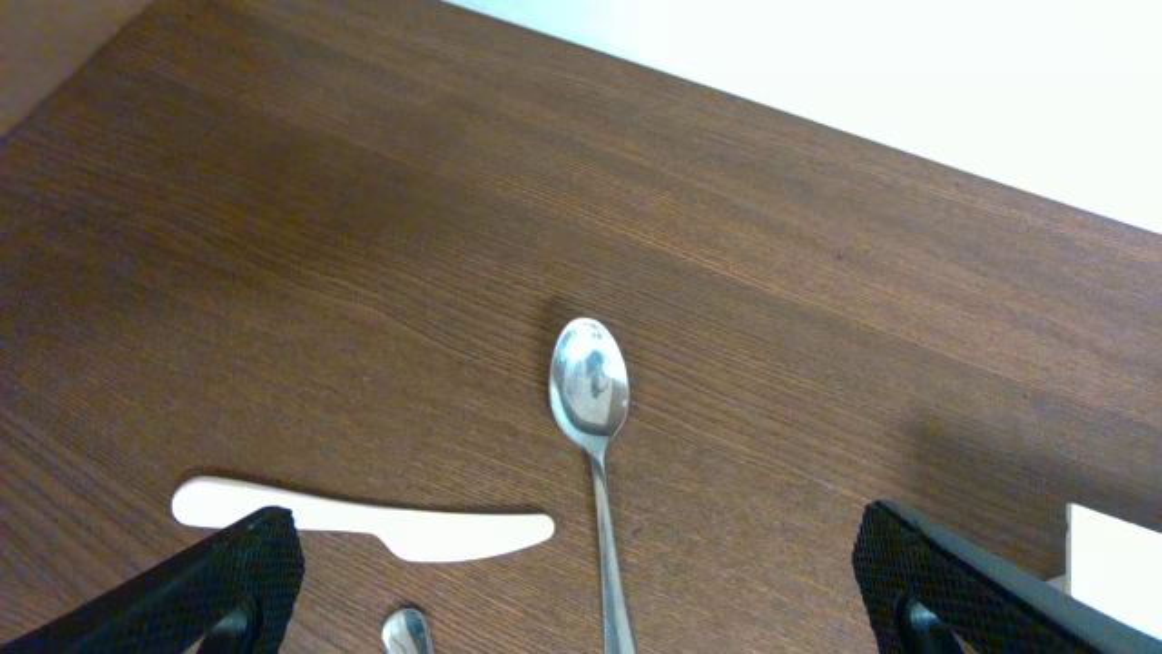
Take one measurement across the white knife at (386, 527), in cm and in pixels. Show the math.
Real span: about 17.1 cm
Endpoints: (173, 503), (536, 544)
Apparent span = sqrt((536 - 173)^2 + (544 - 503)^2) = 365 px
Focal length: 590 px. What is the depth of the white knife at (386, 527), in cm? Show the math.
Distance from the camera = focal length * real span / apparent span = 590 * 17.1 / 365 = 27.6 cm
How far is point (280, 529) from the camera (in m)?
0.09
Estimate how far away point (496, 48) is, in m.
0.42
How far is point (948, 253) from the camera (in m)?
0.37
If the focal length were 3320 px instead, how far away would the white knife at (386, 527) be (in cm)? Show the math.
Distance from the camera = focal length * real span / apparent span = 3320 * 17.1 / 365 = 155.5 cm
